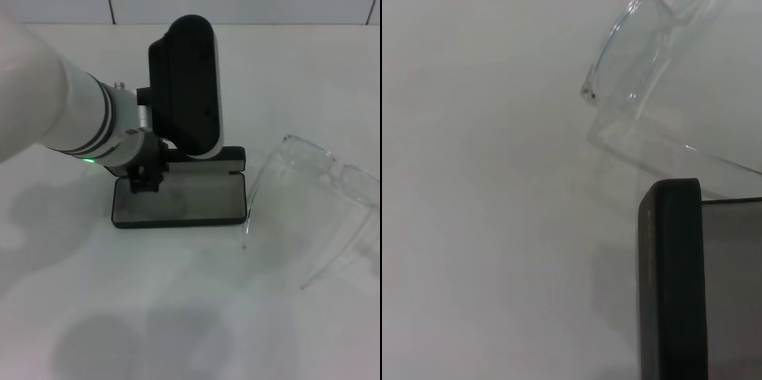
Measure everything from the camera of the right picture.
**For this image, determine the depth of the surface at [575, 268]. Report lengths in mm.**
Looks like 284 mm.

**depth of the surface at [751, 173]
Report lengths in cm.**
It's 25.6 cm away.

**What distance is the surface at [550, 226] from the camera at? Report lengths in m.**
It's about 0.297 m away.

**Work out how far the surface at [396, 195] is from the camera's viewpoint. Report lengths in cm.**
It's 35.6 cm away.

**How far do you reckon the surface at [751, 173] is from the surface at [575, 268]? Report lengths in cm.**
It comes to 11.0 cm.

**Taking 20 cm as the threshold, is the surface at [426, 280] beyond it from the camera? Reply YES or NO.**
YES

